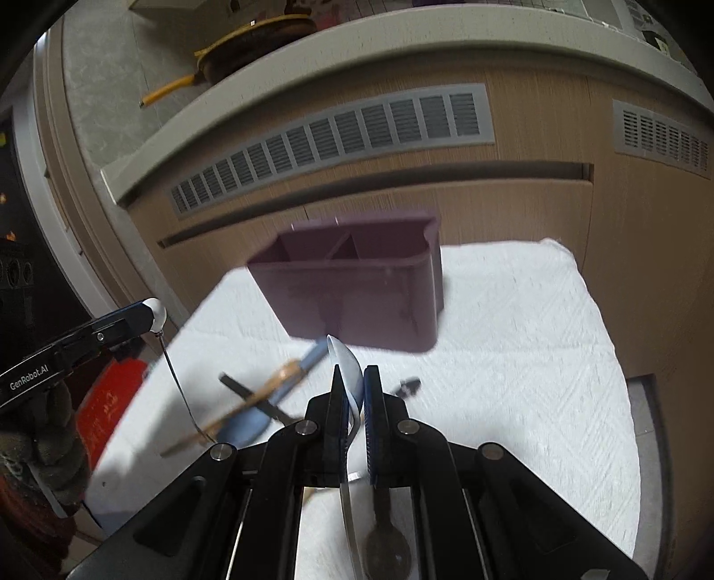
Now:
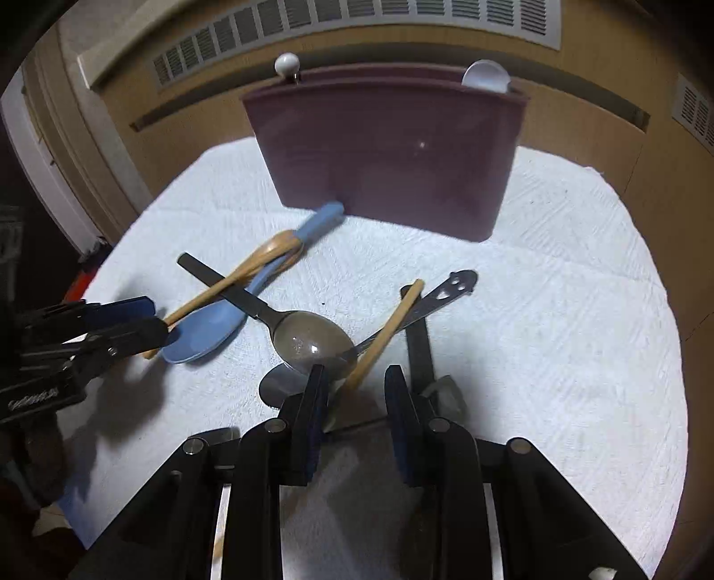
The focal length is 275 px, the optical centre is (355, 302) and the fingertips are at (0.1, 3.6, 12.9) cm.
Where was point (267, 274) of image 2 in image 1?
[282, 391]
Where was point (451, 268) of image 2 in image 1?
[402, 378]
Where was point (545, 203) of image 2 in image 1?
[491, 300]
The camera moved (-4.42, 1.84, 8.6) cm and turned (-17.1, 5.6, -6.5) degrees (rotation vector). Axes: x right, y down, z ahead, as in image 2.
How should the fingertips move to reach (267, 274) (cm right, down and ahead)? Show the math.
Same point in image 1: (282, 391)
Lens distortion: too large to triangulate
Depth by eye ≈ 16.9 cm
Right of the camera ≈ -5.6 cm
Down from the camera ≈ -1.8 cm
From the fingertips = (right, down, depth) − fingertips = (-5.6, -1.8, 16.9) − (0.1, 3.6, 12.9) = (-5.7, -5.4, 4.0) cm
Between the fingers? no
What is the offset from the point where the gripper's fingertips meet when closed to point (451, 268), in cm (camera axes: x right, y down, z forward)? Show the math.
Same point in image 1: (402, 378)
Lens distortion: small
With the camera's turn undone = (402, 378) rotated by (17.1, -5.6, 6.5) degrees = (369, 297)
Disparity in x = 369 − 451 = -82 px
Pixels from centre = 369 − 355 = 14 px
Depth = (focal length × move right − pixels from centre × move ahead) ÷ disparity = (275 × (-4.42) − 14 × 8.6) ÷ (-82) = (-1215.5 − 120.4) ÷ (-82) = -1335.9 ÷ (-82) = 16.3 cm
Right of the camera ≈ 6.0 cm
Down from the camera ≈ -2.1 cm
From the fingertips = (right, down, depth) − fingertips = (6.0, -2.1, 16.3) − (0.1, 3.6, 12.9) = (5.9, -5.7, 3.4) cm
Between the fingers? no
